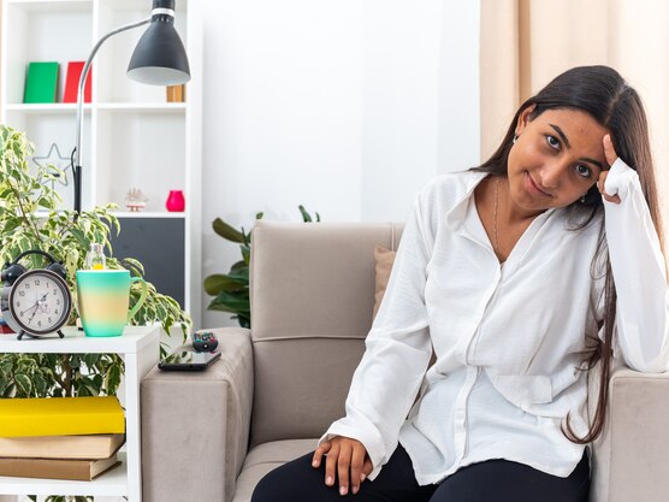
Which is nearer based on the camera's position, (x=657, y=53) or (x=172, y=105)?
(x=657, y=53)

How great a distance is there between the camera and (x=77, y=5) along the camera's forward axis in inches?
119

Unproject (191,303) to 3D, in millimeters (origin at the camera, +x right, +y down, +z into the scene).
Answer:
(-593, 220, 2941)

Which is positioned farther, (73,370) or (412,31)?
(412,31)

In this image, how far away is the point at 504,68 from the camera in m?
2.63

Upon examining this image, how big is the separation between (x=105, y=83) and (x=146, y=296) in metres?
1.71

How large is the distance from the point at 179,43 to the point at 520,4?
1.49 m

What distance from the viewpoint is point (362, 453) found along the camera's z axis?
1143mm

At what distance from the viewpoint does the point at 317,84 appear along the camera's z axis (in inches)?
121

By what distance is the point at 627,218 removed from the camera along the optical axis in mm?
1172

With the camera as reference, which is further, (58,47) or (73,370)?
(58,47)

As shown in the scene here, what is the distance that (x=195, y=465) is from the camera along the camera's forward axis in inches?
50.3

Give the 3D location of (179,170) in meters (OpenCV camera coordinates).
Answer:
(-0.69, -0.36, 3.13)

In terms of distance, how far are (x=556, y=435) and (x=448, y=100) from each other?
205 centimetres

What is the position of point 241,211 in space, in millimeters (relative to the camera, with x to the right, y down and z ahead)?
(-412, -176, 3119)

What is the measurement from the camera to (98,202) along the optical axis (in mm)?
2980

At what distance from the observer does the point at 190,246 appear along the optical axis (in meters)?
2.86

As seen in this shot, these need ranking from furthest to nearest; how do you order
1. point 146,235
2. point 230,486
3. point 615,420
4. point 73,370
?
point 146,235
point 73,370
point 230,486
point 615,420

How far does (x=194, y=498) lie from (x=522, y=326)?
67 cm

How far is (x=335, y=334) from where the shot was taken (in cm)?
173

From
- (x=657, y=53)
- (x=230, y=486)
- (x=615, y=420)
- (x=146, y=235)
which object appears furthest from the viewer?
(x=146, y=235)

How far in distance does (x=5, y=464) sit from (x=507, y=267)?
102 cm

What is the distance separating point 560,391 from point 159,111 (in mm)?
2300
